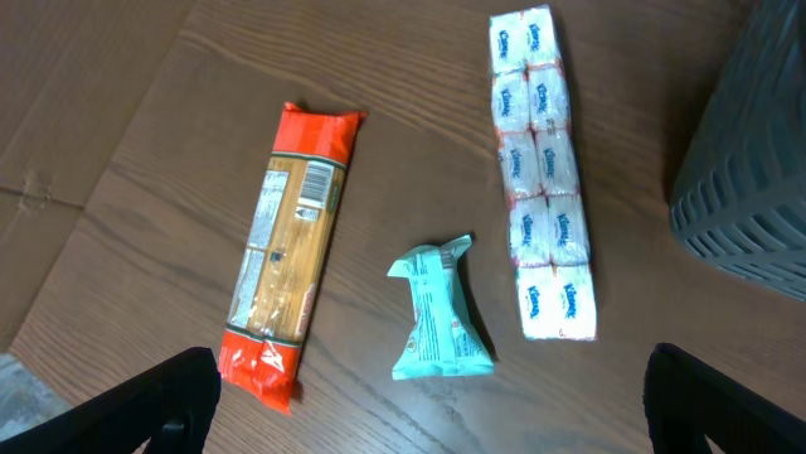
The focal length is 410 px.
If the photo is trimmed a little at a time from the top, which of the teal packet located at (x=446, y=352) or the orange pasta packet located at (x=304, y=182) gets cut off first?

the orange pasta packet

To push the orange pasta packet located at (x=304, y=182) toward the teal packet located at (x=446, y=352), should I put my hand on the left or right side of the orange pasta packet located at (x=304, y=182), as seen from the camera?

left

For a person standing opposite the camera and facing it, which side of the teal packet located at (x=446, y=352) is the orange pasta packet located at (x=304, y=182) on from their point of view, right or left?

right

